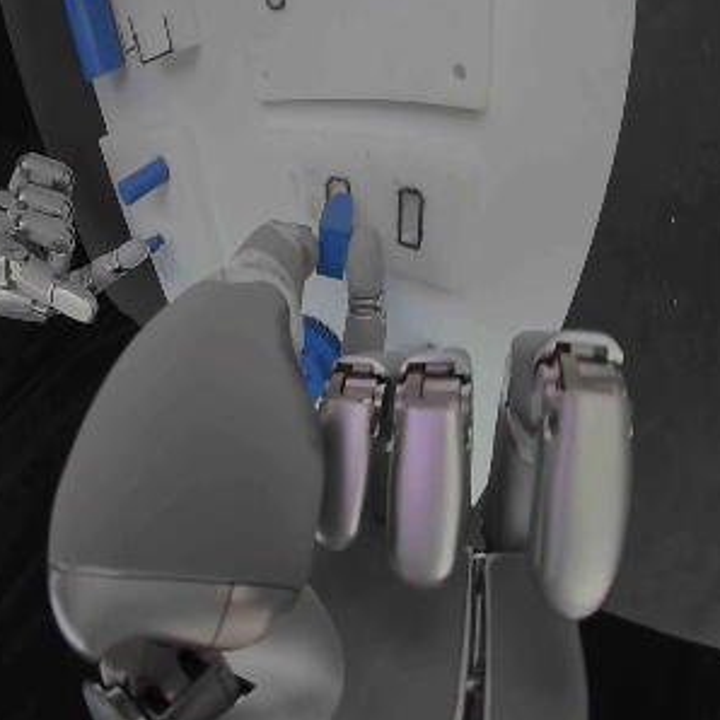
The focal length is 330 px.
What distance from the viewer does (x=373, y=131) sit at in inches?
5.15

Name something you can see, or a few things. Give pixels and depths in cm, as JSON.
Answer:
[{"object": "small blue pin", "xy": [332, 245], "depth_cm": 13.2}]

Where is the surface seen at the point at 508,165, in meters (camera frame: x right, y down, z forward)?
(0.061, -0.059, 0.114)

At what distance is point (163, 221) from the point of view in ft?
0.754

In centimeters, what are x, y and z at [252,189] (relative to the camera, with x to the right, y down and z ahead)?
(-6.5, -8.4, 18.1)

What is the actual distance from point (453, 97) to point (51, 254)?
272 millimetres

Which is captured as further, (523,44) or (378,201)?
(378,201)

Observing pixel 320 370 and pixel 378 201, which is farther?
pixel 320 370

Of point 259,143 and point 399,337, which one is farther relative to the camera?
point 399,337

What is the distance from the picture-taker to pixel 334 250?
0.133 m

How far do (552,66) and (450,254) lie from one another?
0.075 m

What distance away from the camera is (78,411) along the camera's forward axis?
73.8 centimetres

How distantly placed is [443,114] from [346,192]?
0.053 metres

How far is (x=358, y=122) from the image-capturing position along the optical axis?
0.131 m

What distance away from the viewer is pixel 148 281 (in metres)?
0.364

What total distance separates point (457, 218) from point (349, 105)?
6.2 centimetres

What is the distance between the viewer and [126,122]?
0.655 ft

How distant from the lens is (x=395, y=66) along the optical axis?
0.340 feet
